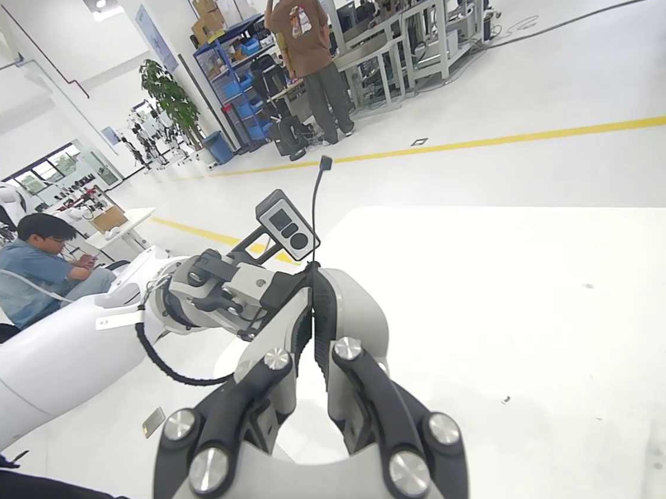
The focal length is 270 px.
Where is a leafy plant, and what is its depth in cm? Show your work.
Pixel: (159, 82)
Edge pixels: (164, 111), (186, 93)
Apparent size = sqrt((186 - 164)^2 + (111 - 93)^2) = 28 px
Physical size: about 50.6 cm
Depth = focal length * physical size / apparent size = 270 * 50.6 / 28 = 487.9 cm
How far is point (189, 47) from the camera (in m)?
4.145
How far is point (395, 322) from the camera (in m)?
0.453
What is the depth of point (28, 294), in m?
1.558
